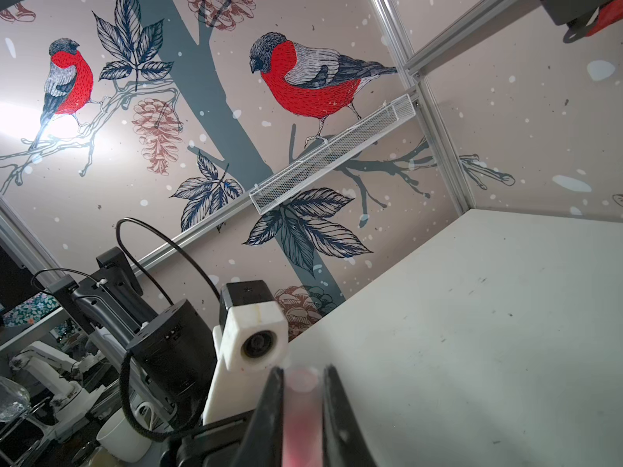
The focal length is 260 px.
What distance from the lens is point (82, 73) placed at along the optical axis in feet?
1.867

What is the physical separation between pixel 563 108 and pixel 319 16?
56.7cm

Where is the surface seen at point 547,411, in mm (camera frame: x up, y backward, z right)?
(-192, -312, 270)

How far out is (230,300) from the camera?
0.510ft

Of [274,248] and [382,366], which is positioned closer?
[382,366]

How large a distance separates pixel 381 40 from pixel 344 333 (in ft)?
2.375

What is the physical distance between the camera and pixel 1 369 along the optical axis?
2.859ft

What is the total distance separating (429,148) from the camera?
789 millimetres

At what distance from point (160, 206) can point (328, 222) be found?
443 millimetres

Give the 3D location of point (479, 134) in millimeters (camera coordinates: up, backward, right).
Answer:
(235, -672, 422)

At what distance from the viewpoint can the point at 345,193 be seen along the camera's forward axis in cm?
75.3

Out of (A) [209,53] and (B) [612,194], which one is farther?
(A) [209,53]

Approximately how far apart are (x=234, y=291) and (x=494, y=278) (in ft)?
1.753

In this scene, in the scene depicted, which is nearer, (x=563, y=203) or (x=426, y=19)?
(x=563, y=203)

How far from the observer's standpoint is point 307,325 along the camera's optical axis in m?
0.782

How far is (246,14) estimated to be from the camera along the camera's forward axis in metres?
0.631

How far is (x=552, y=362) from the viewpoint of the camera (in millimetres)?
349
